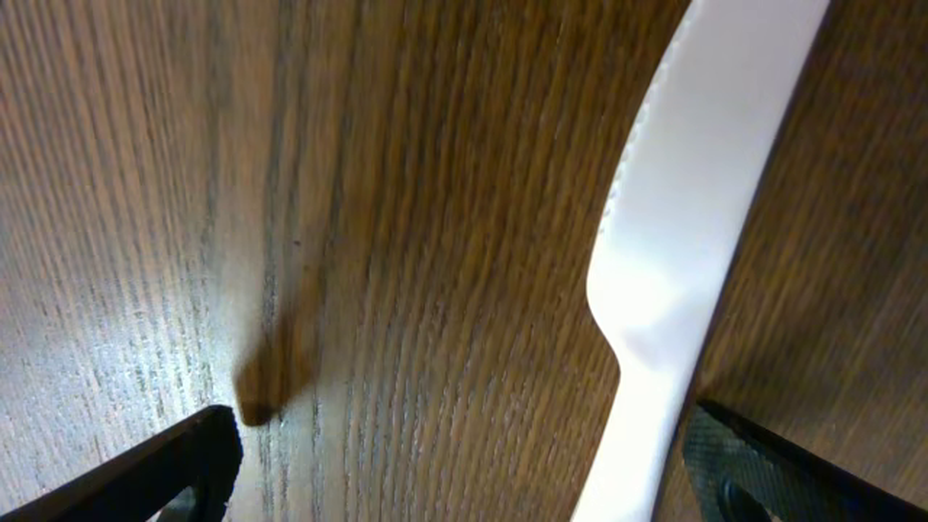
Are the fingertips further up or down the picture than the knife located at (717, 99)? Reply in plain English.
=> The fingertips are further down in the picture.
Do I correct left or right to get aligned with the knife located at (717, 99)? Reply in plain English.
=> Horizontally, the knife is offset from the gripper to the right.
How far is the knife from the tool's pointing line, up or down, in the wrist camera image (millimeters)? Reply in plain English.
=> The TCP, moving up or down in the tool frame to center on the knife, needs to go 63 millimeters up.
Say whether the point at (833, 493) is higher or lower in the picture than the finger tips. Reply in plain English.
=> In the picture, the point at (833, 493) appears lower than the finger tips.
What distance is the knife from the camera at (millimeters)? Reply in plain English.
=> Measured from the camera, the knife is 72 millimeters away.
